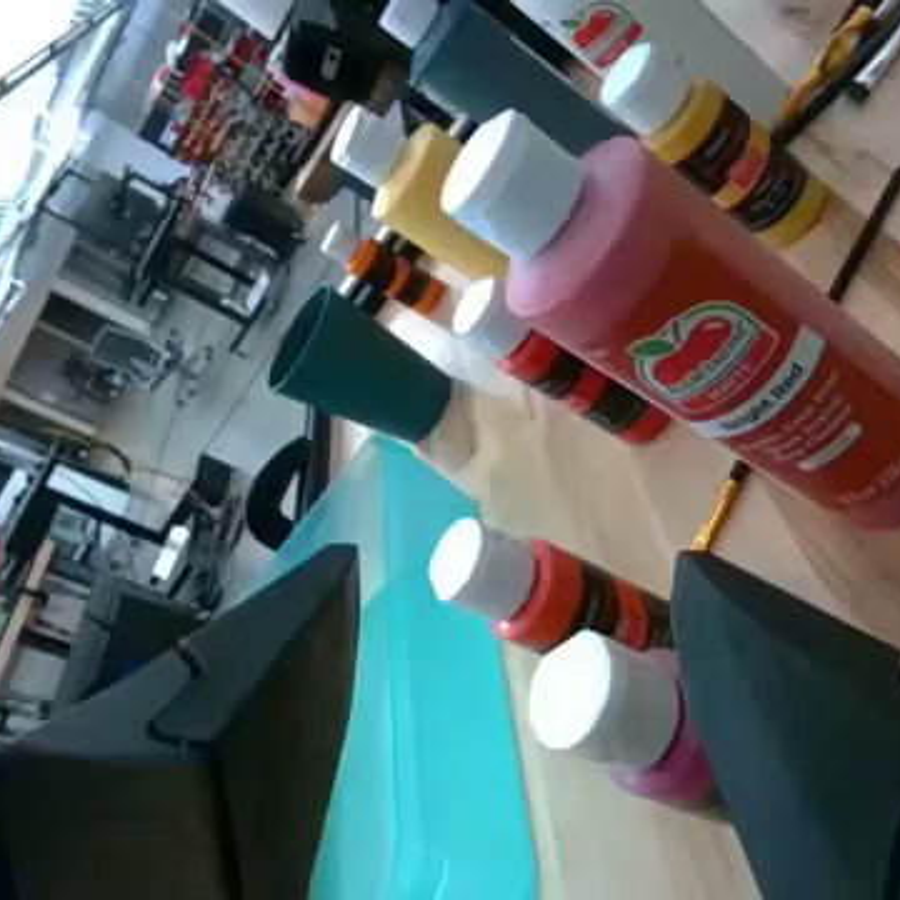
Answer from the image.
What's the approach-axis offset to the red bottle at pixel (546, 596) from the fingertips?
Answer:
11.8 cm or so.
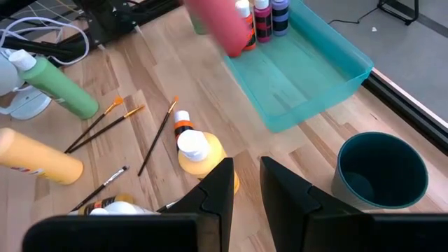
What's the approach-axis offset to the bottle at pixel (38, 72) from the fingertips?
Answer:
28.6 cm or so.
